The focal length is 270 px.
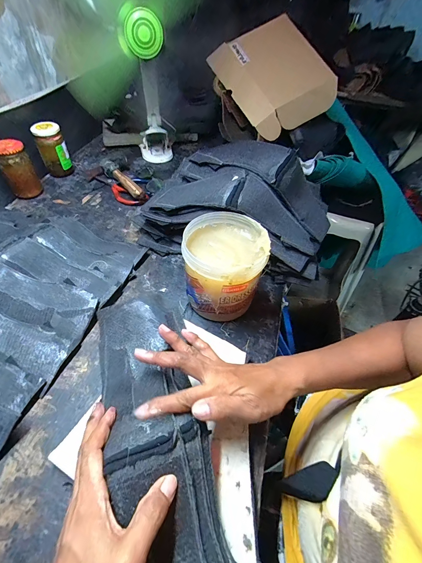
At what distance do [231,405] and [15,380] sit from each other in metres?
0.28

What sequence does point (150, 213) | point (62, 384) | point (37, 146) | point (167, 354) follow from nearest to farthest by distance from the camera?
point (167, 354)
point (62, 384)
point (150, 213)
point (37, 146)

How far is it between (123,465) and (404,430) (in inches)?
8.78

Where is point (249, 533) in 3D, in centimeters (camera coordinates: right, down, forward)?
(3.6, 23.8, 25.8)

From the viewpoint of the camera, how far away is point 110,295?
43.6 cm

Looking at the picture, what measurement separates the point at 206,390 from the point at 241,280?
0.14 metres

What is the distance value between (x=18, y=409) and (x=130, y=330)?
159 mm

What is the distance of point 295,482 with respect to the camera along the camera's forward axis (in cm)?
31.6

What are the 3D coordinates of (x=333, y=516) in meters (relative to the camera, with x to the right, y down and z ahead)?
(0.111, 0.215, 0.250)

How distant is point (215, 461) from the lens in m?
0.29

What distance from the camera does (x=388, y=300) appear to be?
1.50 metres

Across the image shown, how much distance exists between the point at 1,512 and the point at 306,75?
3.403ft

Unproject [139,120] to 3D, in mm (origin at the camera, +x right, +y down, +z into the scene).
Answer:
(-200, -454, 759)

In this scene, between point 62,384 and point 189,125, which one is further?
point 189,125

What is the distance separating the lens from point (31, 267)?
1.403 feet

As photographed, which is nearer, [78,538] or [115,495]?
[78,538]

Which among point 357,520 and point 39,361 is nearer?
point 357,520

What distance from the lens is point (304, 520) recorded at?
311mm

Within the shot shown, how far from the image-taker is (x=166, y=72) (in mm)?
683

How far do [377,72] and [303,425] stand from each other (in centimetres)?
153.9

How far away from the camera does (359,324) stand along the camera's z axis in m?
1.39

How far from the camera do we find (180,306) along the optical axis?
45.0cm

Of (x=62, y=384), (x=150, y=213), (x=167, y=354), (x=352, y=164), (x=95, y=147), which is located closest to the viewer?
(x=167, y=354)
